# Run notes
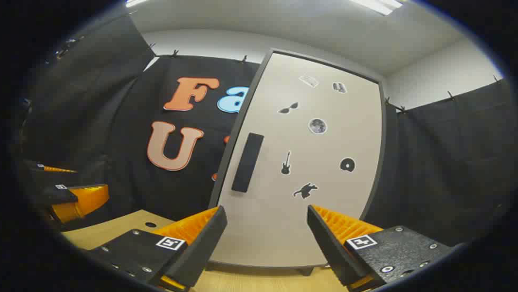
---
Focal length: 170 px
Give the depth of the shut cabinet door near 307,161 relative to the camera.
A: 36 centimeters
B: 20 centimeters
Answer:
A: 36 centimeters
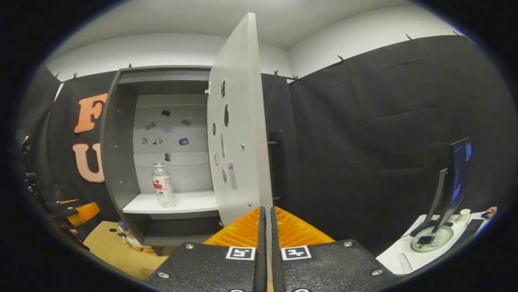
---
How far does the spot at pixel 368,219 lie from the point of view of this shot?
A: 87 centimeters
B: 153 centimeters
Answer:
A: 87 centimeters
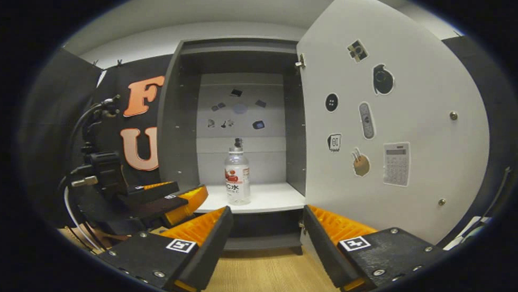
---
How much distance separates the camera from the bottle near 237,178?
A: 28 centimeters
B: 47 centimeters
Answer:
B: 47 centimeters
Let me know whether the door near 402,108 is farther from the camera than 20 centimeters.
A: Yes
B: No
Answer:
B: No
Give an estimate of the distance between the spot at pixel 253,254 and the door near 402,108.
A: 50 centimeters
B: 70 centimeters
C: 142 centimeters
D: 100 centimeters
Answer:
B: 70 centimeters
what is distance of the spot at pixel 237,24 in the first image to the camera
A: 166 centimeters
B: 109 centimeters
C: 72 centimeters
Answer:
A: 166 centimeters
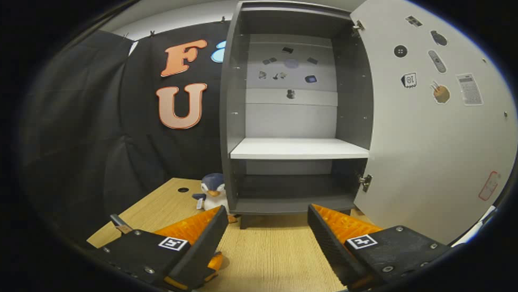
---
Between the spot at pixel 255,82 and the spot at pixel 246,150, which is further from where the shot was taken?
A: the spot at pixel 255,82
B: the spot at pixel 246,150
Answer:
A: the spot at pixel 255,82
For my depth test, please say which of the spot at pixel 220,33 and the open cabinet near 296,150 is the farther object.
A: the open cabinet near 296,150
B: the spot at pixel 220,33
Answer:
B: the spot at pixel 220,33
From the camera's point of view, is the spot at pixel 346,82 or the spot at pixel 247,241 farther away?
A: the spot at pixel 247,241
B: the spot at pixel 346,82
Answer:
B: the spot at pixel 346,82
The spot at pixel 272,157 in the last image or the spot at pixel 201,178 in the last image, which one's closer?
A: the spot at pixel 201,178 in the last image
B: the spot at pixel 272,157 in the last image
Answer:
B: the spot at pixel 272,157 in the last image
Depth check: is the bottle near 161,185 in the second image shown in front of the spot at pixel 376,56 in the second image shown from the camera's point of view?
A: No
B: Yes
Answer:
B: Yes
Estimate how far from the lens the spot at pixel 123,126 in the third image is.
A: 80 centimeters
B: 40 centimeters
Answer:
A: 80 centimeters
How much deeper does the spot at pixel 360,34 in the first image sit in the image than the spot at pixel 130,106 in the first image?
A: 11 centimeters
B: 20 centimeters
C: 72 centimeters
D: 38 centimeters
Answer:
C: 72 centimeters
